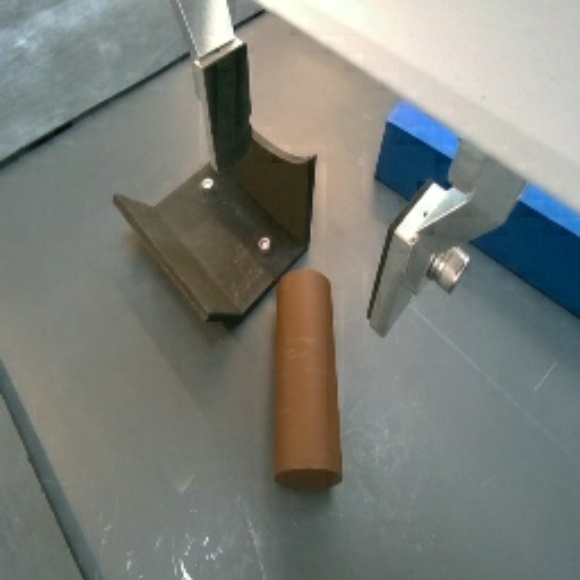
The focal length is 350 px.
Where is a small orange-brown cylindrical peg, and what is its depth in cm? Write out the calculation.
Pixel: (306, 397)
Opposite edges: (277, 379), (336, 379)
Size in pixels = 336 - 277 = 59 px
Real size ≈ 3.6 cm
Distance from the camera = focal length * real size / size in pixels = 350 * 3.6 / 59 = 21.4 cm
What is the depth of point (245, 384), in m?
0.250
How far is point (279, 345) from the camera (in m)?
0.229
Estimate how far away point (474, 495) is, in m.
0.219
